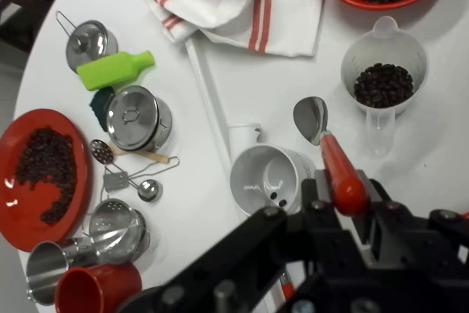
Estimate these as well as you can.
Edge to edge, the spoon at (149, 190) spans 38 millimeters.
